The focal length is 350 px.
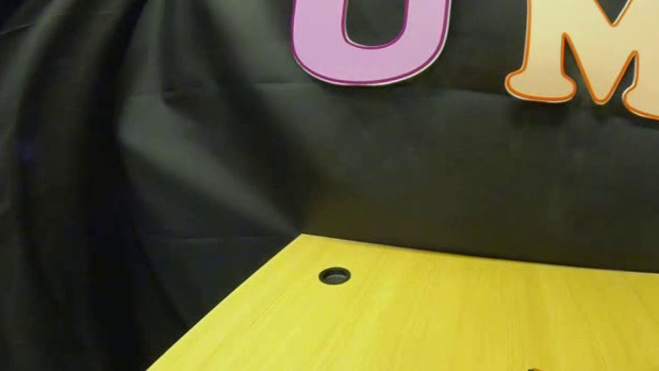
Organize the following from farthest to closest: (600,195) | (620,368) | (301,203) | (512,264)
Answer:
(301,203)
(512,264)
(600,195)
(620,368)

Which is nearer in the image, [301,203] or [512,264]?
[512,264]

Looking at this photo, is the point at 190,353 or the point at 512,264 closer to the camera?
the point at 190,353

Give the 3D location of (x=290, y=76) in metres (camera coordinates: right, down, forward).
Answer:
(-0.079, -0.215, 0.571)

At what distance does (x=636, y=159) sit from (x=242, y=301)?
0.683 metres

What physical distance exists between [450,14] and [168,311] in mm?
948

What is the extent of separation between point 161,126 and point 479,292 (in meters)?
0.717

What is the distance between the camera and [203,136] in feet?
2.166

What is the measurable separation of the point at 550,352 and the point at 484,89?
0.438m

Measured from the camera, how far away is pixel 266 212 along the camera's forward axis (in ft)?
2.250

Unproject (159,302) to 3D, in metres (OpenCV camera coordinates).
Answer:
(-0.464, 0.301, 0.758)

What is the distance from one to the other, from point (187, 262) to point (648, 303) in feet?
3.079

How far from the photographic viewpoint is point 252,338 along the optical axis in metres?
0.391

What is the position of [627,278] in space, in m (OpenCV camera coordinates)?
(0.522, 0.177, 0.411)

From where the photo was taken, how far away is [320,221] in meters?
0.659

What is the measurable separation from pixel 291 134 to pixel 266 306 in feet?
1.080

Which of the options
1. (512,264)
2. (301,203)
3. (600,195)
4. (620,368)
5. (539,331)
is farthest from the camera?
(301,203)

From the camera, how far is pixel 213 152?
66.7 centimetres

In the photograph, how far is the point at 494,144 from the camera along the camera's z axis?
0.491 meters

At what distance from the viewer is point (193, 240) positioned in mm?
720

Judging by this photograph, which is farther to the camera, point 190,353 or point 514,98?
point 514,98

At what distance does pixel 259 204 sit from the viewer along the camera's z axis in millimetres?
682

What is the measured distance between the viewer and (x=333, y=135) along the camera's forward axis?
0.584 meters
